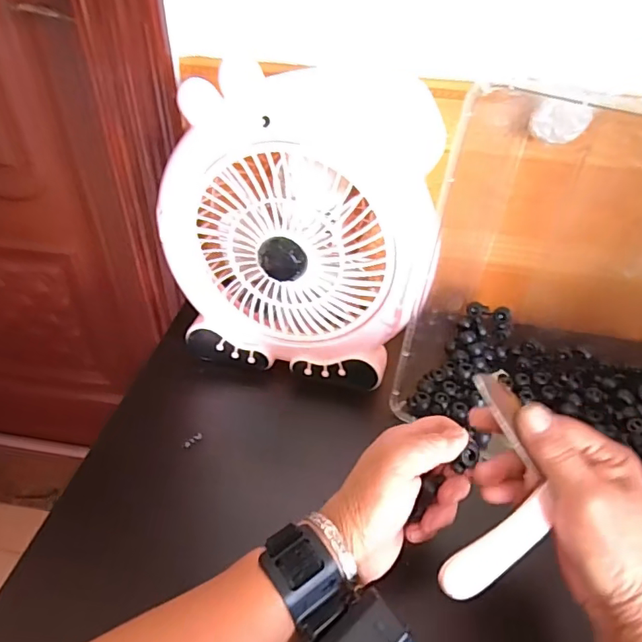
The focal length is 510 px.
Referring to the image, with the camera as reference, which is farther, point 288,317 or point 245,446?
point 245,446

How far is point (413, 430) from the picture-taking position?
351mm

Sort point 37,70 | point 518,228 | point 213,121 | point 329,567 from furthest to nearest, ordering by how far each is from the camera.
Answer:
point 37,70 > point 518,228 > point 213,121 > point 329,567

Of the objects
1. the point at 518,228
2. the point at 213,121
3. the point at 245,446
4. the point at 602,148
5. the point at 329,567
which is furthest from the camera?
the point at 245,446

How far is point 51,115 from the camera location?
74.2 cm

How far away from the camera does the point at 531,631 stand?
1.204 feet

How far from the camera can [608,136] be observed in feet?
1.516

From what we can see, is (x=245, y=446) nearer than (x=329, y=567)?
No

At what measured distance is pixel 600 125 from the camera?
0.458 metres

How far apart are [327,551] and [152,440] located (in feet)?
0.849

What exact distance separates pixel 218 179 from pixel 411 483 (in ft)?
0.929

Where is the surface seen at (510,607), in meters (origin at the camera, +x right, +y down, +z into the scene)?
(0.140, 0.211, 0.378)

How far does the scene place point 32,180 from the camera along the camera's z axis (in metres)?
0.809

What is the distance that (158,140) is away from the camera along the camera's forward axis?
0.525 metres

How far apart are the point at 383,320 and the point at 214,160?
198 millimetres

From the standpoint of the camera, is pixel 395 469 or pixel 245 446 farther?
pixel 245 446

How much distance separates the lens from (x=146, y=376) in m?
0.500

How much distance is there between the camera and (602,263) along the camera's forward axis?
0.520 metres

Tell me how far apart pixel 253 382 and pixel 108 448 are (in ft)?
0.482

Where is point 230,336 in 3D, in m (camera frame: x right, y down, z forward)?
(-0.089, 0.015, 0.506)

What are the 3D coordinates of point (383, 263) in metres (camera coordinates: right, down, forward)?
(0.053, -0.048, 0.433)

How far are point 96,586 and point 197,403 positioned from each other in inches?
7.22

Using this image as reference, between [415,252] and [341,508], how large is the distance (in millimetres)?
217
